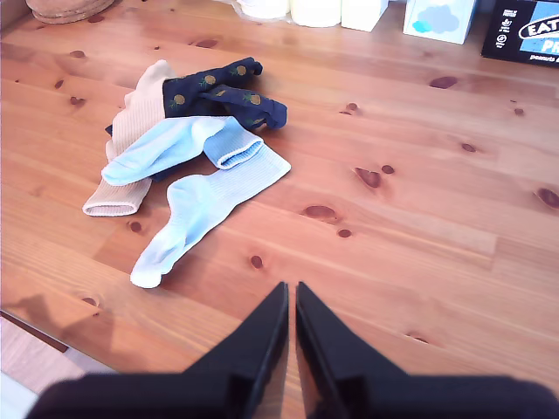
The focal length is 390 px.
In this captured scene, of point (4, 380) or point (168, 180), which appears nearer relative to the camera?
point (4, 380)

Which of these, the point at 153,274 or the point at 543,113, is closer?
the point at 153,274

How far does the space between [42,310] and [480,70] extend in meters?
0.647

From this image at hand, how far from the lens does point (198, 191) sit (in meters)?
0.474

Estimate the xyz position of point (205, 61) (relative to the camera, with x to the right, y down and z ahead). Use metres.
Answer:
(-0.136, -0.255, 0.673)

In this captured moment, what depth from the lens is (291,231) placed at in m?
0.444

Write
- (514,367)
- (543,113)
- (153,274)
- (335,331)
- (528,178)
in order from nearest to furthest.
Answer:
(335,331)
(514,367)
(153,274)
(528,178)
(543,113)

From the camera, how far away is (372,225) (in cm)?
43.8

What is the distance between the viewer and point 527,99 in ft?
1.760

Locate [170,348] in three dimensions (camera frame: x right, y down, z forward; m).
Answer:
(-0.109, 0.130, 0.377)

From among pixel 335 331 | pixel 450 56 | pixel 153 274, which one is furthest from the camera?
pixel 450 56

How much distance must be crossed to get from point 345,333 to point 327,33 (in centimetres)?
68.5

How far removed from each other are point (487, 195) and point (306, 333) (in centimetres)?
41.5

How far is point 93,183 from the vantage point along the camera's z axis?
0.522 m

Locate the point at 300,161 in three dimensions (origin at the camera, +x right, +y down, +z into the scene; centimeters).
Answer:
(2.0, -6.5, 50.9)

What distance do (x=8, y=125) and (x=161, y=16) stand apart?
35.7 cm

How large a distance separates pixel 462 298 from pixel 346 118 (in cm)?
28.7

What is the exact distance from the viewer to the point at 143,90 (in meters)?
0.532

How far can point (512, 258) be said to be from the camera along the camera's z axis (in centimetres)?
39.7

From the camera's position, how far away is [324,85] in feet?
1.968

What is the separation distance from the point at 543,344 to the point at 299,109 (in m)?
0.404

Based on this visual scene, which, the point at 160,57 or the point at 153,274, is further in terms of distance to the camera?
the point at 160,57

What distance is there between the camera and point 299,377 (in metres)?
0.349
